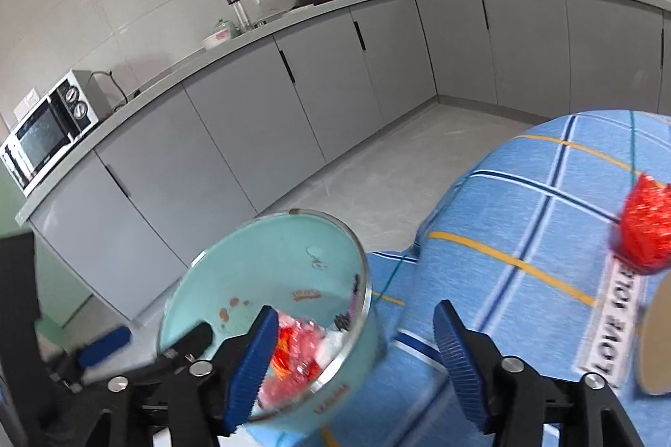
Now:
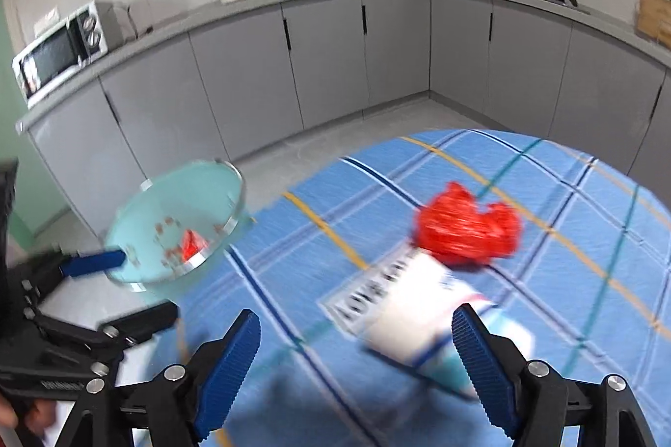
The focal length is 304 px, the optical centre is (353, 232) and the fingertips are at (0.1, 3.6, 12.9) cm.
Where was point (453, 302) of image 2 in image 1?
out of view
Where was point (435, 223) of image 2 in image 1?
[652, 225]
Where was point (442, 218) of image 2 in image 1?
[656, 217]
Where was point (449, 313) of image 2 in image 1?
out of view
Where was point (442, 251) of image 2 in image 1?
[660, 255]
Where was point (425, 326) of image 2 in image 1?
out of view
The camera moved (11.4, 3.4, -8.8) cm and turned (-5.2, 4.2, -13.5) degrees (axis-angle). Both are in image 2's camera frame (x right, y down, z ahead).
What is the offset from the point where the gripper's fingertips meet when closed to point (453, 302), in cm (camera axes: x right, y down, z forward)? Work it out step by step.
Match in image 1: out of view, so can't triangulate
Depth by eye ≈ 15.1 cm
Right of the camera ≈ 5.3 cm
Down from the camera ≈ 3.7 cm
From the fingertips = (right, down, depth) − fingertips = (5.3, 3.7, 15.1) − (0.1, 3.6, 12.9) = (5.2, 0.1, 2.2) cm
Would closing now pinch that exact spot? no
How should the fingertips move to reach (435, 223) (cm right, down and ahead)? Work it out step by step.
Match in image 1: (652, 225)
Lens distortion: too large to triangulate
Depth by eye ≈ 22.2 cm
Right of the camera = (x − centre x) × depth ÷ focal length = (435 − 353) × 22.2 ÷ 304 = 6.0 cm
Down from the camera = (y − centre y) × depth ÷ focal length = (223 − 232) × 22.2 ÷ 304 = -0.7 cm
From the fingertips = (right, down, depth) − fingertips = (6.0, -0.7, 22.2) − (0.1, 3.6, 12.9) = (5.9, -4.3, 9.3) cm
Would closing now pinch that exact spot? no
